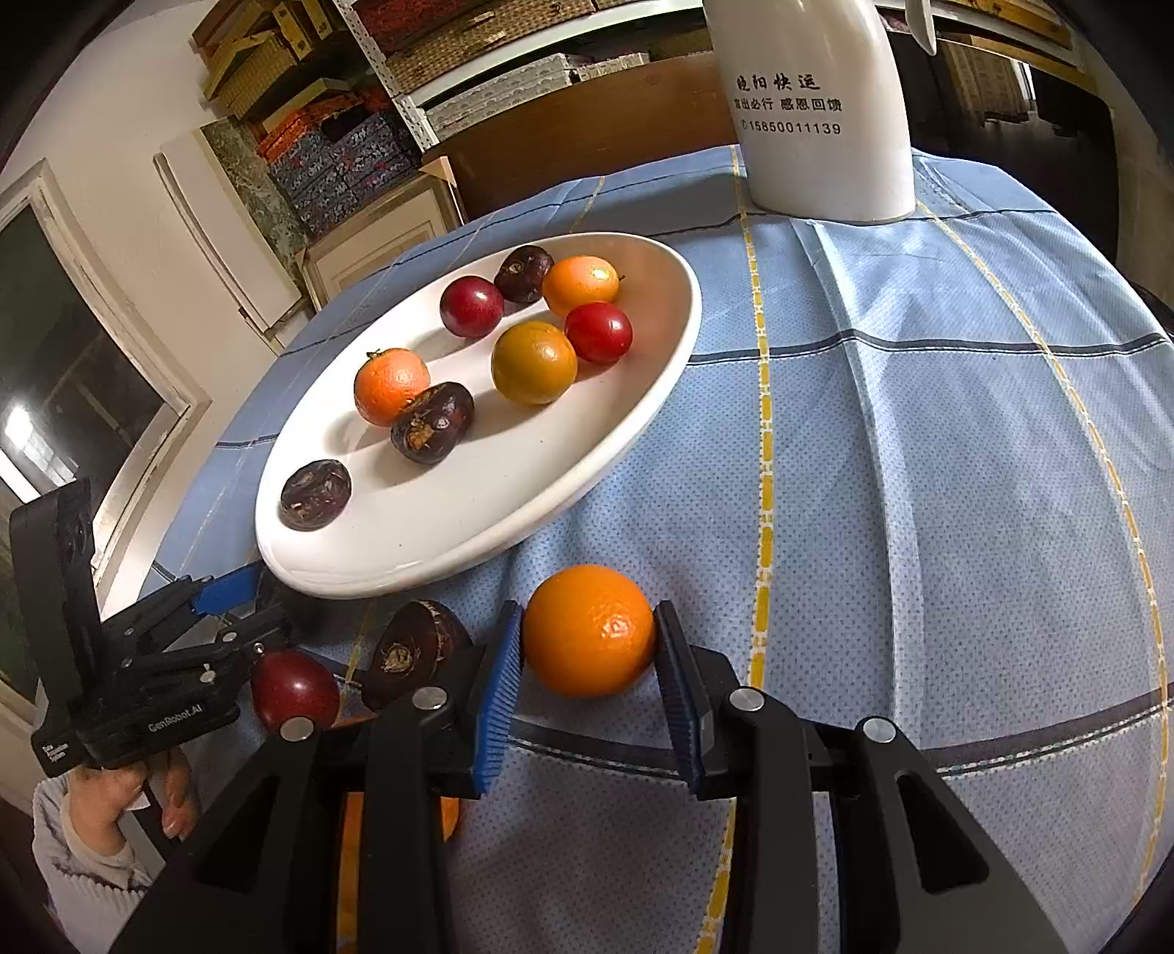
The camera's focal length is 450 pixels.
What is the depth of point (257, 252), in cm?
101.2
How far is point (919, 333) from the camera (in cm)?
15.7
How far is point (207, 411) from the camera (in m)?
0.966
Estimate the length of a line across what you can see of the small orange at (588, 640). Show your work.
Actual size ~ 3.4 cm
Edge pixels: (588, 565), (588, 696)
Apparent size = 696 - 565 = 131 px
